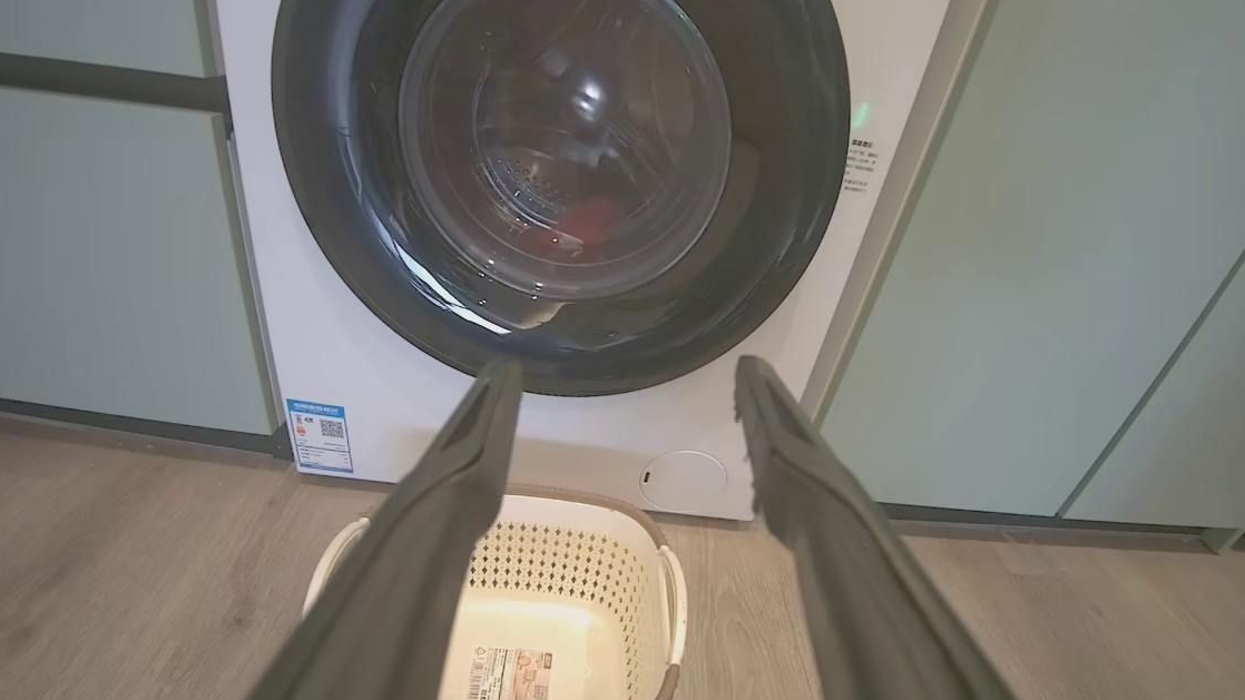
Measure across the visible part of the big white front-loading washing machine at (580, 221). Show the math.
Real size ≈ 60.9 cm
Edge pixels: (245, 221), (866, 221)
Size in pixels = 866 - 245 = 621 px
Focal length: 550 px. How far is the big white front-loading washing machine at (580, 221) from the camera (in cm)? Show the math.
Depth = focal length * real size / size in pixels = 550 * 60.9 / 621 = 53.9 cm
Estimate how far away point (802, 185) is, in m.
0.480
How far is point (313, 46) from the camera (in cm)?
42.8
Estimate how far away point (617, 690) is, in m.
0.538
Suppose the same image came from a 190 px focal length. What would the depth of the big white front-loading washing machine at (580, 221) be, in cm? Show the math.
Depth = focal length * real size / size in pixels = 190 * 60.9 / 621 = 18.6 cm
